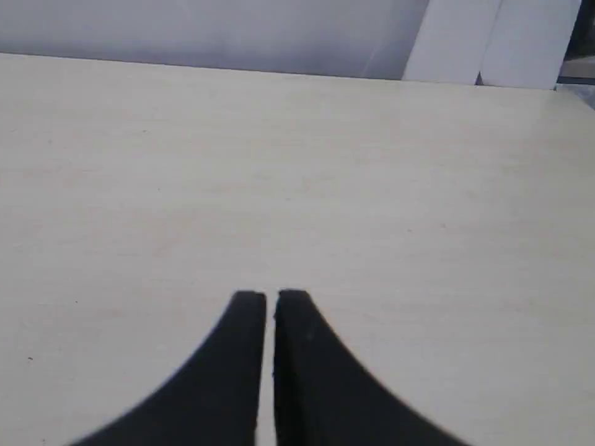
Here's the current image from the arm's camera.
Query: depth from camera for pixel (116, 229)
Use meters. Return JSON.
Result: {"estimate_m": 0.394}
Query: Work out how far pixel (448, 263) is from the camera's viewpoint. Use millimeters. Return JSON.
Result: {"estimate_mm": 424}
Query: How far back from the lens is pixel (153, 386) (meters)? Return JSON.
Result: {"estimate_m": 0.296}
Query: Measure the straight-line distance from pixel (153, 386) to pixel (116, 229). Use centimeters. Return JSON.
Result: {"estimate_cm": 13.9}
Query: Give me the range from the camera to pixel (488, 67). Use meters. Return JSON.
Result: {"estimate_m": 0.737}
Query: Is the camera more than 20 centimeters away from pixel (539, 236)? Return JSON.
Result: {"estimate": true}
